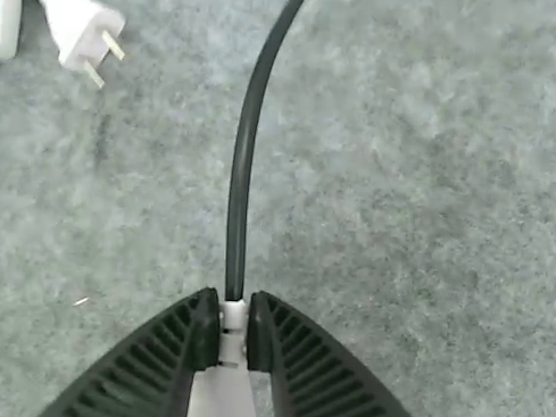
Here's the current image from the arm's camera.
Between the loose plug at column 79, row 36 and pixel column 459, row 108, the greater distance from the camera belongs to pixel column 459, row 108.
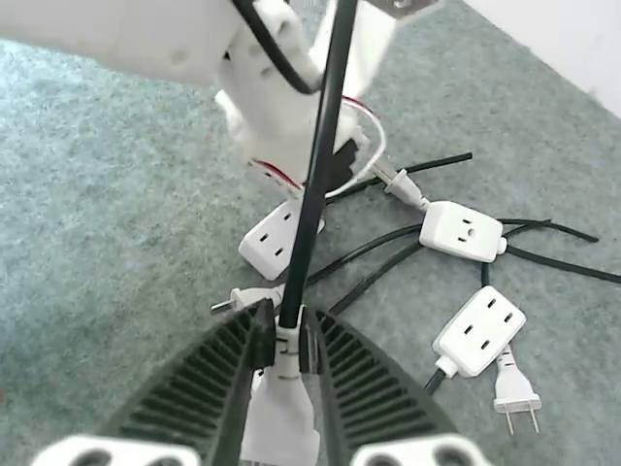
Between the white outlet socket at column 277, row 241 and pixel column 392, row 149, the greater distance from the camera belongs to pixel column 392, row 149.
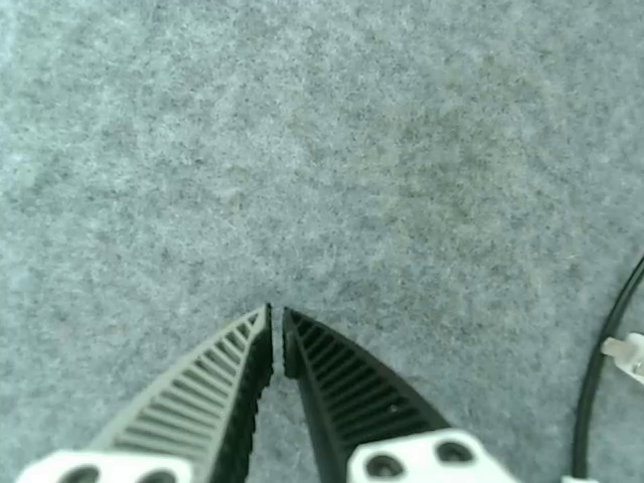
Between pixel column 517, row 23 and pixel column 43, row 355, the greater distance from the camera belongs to pixel column 517, row 23.
